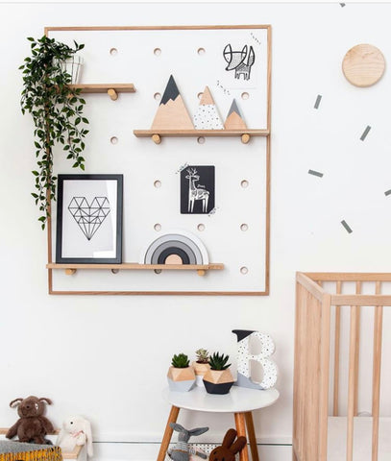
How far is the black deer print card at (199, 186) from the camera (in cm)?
202.1
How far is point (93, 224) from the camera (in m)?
2.033
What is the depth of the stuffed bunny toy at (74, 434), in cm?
203.3
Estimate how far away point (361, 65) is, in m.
1.968
